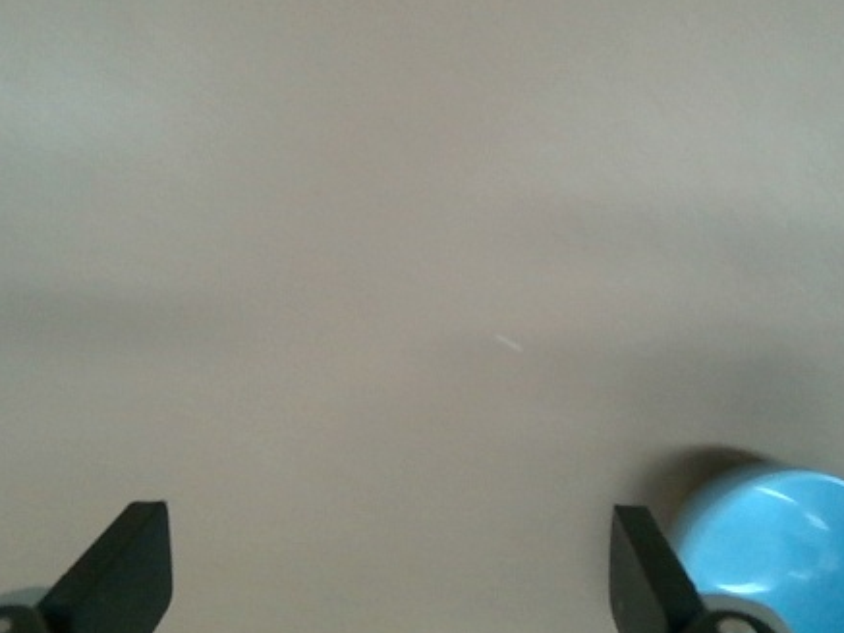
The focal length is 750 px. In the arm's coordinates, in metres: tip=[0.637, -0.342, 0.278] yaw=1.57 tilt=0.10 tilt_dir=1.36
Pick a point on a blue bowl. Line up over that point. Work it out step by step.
Blue bowl: at (788, 539)
Going straight down, the gripper lands at: (374, 323)
Gap right in the picture ≈ 0.252 m
Gap up in the picture ≈ -0.143 m
Picture right, in the arm's axes = (cos(yaw), sin(yaw)) = (cos(1.57), sin(1.57)) = (0.001, 1.000)
Picture up, in the arm's axes = (-sin(yaw), cos(yaw)) = (-1.000, 0.001)
Move = gap right × picture right + gap up × picture up = 0.252 × (0.001, 1.000) + (-0.143) × (-1.000, 0.001) = (0.143, 0.252) m
Goal = tip + move = (0.637, -0.342) + (0.143, 0.252) = (0.780, -0.090) m
Distance to move = √(0.143² + 0.252²) = 0.290 m
Lined up to begin with (within 0.02 m)? 0.290 ≥ 0.02, so no
